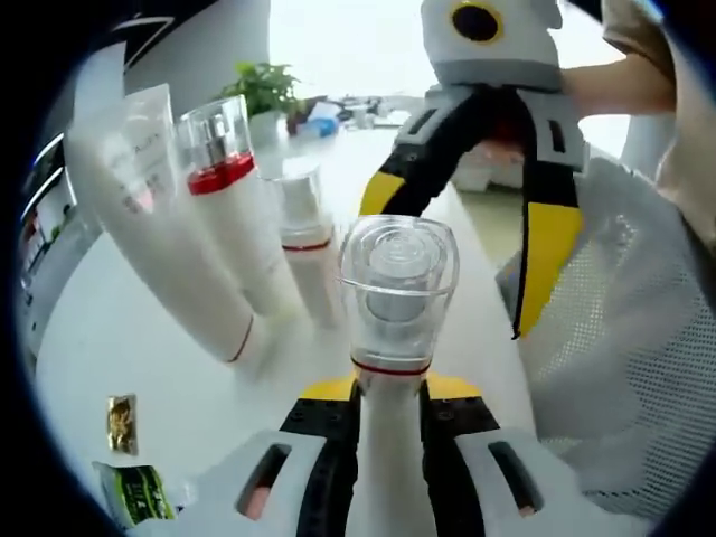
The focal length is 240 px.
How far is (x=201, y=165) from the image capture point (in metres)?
0.088

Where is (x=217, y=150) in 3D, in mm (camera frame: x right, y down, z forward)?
(-86, -66, 90)

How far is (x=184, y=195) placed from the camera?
7.8 centimetres

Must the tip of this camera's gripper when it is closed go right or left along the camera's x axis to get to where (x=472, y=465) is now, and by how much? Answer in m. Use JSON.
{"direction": "right", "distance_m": 0.026}

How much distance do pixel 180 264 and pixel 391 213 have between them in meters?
0.099

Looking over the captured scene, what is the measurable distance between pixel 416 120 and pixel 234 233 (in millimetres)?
120

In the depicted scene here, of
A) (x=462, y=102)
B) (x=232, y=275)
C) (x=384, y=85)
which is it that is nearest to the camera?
(x=462, y=102)

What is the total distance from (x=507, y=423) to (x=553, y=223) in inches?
5.13

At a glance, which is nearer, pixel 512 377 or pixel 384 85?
pixel 512 377

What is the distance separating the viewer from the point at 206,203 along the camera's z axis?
9.6 cm

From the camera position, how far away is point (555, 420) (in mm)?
116

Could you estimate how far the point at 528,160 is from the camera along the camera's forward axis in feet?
0.236

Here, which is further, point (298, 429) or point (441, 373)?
point (441, 373)

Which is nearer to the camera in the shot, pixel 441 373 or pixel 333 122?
pixel 441 373

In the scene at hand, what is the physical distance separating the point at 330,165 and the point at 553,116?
1.494ft

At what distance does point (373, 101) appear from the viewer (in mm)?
1119

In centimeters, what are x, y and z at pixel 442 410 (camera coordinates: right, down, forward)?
(2.3, 4.9, 7.4)

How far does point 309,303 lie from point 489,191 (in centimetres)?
234.6

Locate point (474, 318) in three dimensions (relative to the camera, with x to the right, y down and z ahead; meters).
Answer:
(0.078, 0.036, 0.183)

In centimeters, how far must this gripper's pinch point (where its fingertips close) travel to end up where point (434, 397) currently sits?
4.7

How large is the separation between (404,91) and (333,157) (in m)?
1.703

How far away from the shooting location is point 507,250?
1403 mm

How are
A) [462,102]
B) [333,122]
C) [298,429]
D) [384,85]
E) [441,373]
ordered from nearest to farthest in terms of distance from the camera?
[298,429] < [462,102] < [441,373] < [333,122] < [384,85]

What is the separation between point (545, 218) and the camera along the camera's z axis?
0.069 m

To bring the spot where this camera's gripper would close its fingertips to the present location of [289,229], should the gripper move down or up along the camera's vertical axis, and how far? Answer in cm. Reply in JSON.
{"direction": "up", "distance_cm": 7.3}

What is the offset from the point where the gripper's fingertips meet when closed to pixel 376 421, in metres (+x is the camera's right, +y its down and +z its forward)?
(0.000, 0.041, 0.004)

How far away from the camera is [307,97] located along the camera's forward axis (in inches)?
29.20
